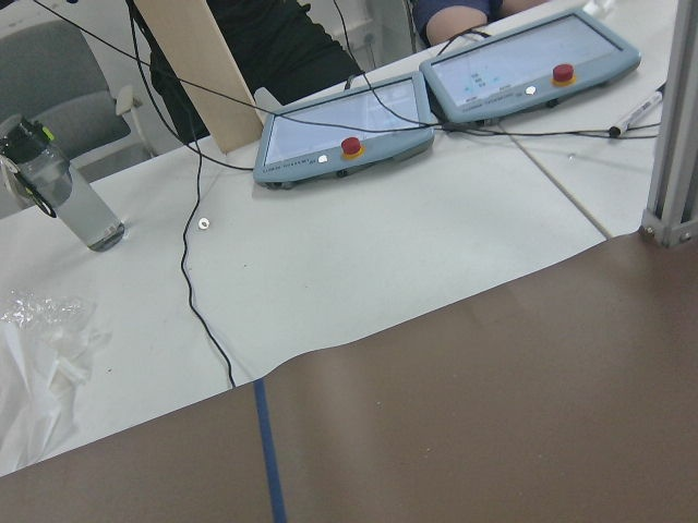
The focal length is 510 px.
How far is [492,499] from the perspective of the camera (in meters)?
0.345

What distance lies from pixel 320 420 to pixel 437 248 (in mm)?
266

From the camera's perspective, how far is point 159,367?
1.977 feet

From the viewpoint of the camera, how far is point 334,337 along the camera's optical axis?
54.6cm

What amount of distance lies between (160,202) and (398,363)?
1.949 ft

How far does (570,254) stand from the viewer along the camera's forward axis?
20.22 inches

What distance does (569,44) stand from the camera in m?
0.795

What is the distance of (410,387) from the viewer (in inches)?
16.92

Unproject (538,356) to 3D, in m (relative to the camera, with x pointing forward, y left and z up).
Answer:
(0.418, -0.155, -0.076)

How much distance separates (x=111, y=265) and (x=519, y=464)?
65.9 centimetres

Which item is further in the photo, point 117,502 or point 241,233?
point 241,233

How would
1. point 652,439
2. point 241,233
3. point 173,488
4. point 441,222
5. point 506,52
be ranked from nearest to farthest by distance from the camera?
point 652,439 → point 173,488 → point 441,222 → point 241,233 → point 506,52

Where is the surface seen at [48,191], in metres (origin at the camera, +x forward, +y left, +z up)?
(0.732, 0.435, 0.106)

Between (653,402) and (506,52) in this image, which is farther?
(506,52)

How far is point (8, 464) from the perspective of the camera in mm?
537

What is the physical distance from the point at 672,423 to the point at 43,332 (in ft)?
2.430

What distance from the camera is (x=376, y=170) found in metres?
0.757

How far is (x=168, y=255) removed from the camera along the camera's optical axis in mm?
762

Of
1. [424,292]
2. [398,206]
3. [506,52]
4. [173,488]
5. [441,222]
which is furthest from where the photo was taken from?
[506,52]

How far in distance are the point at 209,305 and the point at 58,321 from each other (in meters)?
0.241

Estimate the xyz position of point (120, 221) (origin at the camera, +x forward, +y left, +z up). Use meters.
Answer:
(0.856, 0.386, 0.072)

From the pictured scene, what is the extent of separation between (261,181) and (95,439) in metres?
0.425

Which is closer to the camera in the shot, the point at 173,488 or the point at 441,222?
the point at 173,488
